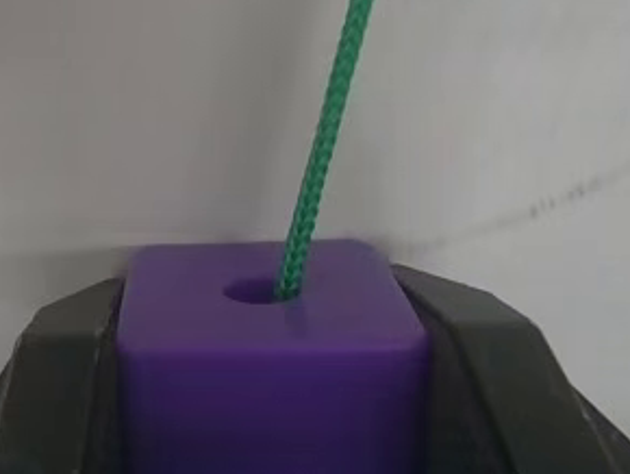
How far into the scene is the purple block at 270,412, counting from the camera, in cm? 7.7 centimeters
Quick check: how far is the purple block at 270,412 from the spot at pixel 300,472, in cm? 0.7 centimeters
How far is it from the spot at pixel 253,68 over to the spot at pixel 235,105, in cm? 0.5 centimeters
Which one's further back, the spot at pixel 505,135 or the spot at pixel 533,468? the spot at pixel 505,135
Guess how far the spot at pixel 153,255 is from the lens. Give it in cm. 9.1 centimeters
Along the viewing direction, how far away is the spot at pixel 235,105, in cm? 9.5 centimeters
